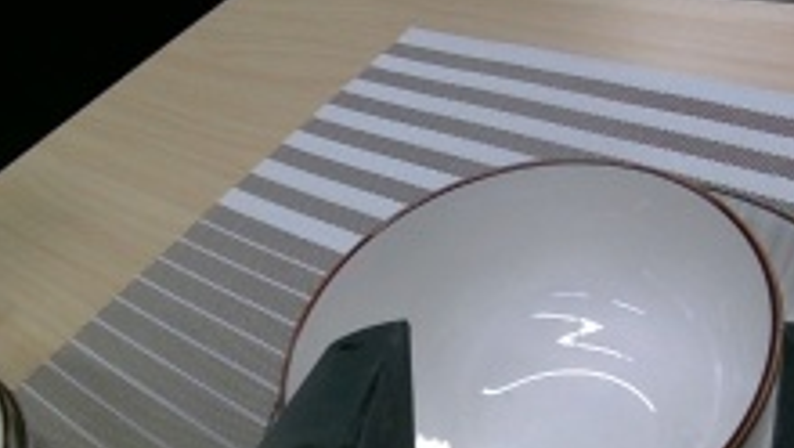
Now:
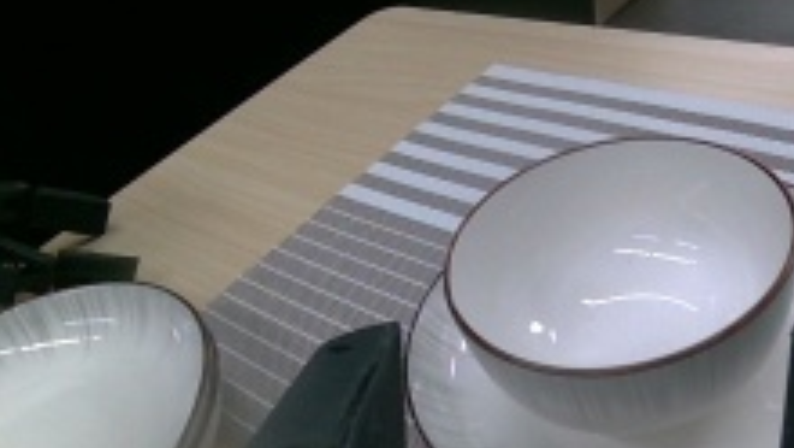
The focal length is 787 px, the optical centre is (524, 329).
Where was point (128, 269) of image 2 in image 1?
out of view
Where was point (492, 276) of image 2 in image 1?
hidden
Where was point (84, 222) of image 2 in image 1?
out of view
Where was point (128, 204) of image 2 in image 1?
out of view
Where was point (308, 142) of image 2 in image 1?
[189, 133]
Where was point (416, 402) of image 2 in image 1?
out of view
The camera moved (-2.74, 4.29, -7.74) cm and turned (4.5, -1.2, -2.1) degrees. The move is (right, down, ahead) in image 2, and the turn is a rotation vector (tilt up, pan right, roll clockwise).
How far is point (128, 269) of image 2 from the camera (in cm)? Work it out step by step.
Same point in image 1: out of view, so can't triangulate
Depth ≈ 41.7 cm
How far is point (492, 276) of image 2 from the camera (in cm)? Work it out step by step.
Same point in image 1: hidden, so can't triangulate
Depth ≈ 28.0 cm
